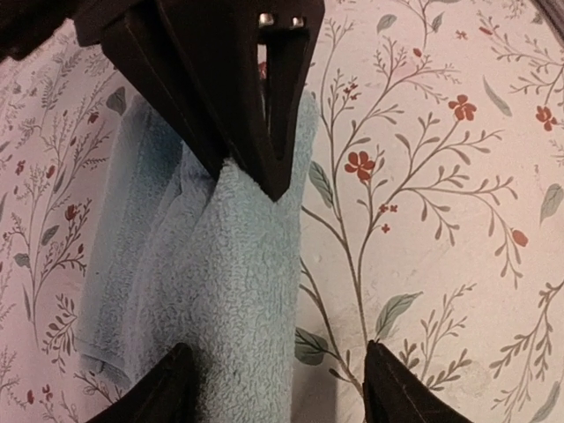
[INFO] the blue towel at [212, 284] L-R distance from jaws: 21 millimetres left
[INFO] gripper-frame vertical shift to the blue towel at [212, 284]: 27 millimetres up
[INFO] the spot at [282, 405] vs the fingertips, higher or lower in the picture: lower
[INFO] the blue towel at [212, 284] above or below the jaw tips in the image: above
